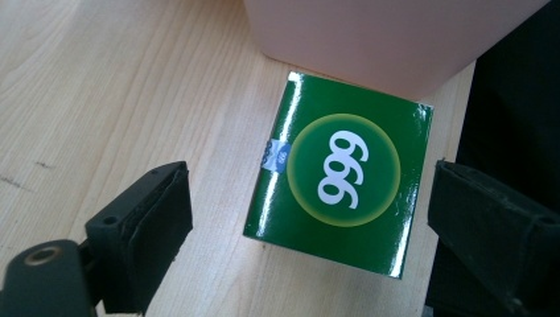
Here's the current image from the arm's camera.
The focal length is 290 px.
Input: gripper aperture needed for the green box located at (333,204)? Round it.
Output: approx. 0.07 m
